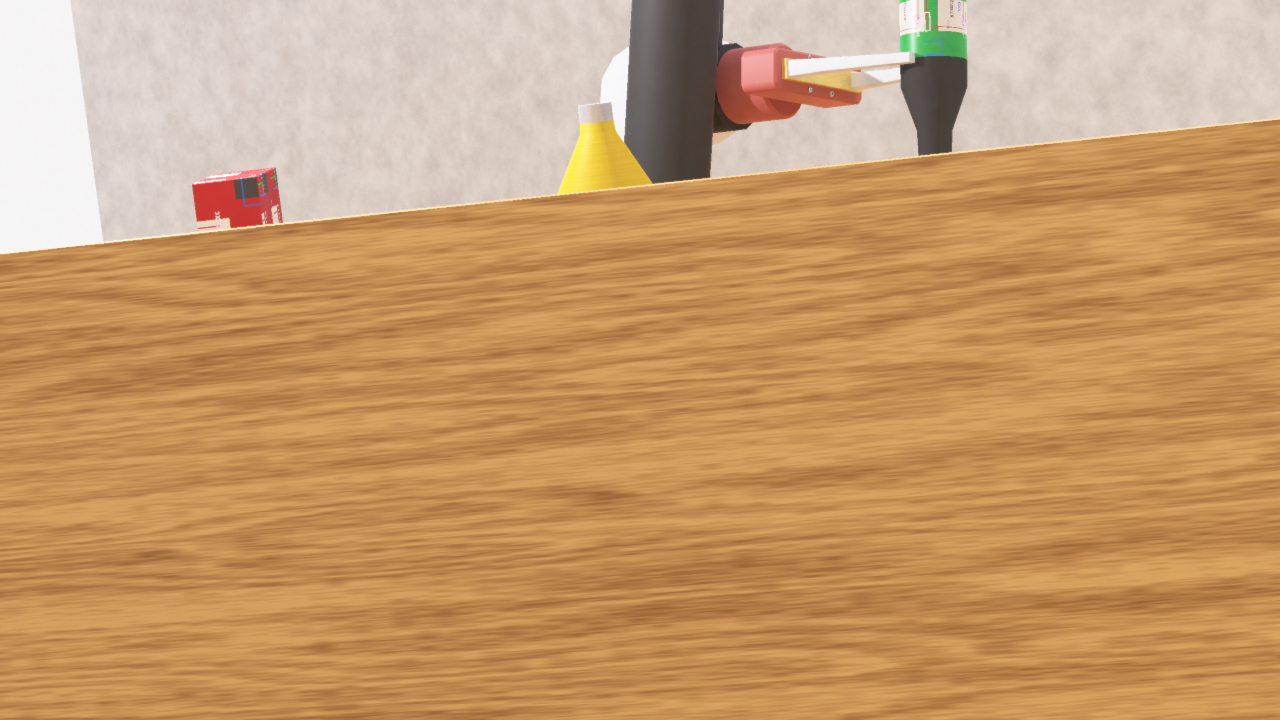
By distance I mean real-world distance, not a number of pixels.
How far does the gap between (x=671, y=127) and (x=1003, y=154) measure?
852mm

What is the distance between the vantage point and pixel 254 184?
8.687 feet

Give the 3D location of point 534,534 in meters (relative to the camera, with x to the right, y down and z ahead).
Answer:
(-0.072, 0.119, 2.081)

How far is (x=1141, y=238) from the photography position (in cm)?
196.1

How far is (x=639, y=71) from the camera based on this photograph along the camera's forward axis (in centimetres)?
280.0

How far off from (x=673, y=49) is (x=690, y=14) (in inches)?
1.39

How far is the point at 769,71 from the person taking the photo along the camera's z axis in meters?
2.749

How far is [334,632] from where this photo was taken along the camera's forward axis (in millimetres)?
2124

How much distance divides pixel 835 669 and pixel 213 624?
17.47 inches

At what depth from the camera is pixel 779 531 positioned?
2041mm

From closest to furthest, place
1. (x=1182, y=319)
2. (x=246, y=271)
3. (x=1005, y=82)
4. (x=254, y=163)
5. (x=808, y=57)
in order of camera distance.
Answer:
(x=1182, y=319) → (x=246, y=271) → (x=808, y=57) → (x=1005, y=82) → (x=254, y=163)

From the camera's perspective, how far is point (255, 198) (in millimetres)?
2649

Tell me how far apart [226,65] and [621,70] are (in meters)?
4.790

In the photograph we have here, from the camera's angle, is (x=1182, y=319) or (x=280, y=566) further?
(x=280, y=566)

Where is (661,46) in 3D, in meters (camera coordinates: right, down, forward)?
(0.020, -0.287, 2.784)

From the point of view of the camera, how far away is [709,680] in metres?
2.066

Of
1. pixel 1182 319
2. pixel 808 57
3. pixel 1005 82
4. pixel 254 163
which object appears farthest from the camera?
pixel 254 163

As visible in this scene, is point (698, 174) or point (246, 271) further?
point (698, 174)

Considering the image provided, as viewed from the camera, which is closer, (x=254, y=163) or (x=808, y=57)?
(x=808, y=57)

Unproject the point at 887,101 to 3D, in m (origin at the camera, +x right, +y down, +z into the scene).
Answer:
(0.497, -0.519, 6.101)

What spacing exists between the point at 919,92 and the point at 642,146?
0.272 metres

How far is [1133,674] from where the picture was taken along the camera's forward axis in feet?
6.559

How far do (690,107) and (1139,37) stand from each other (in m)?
3.024
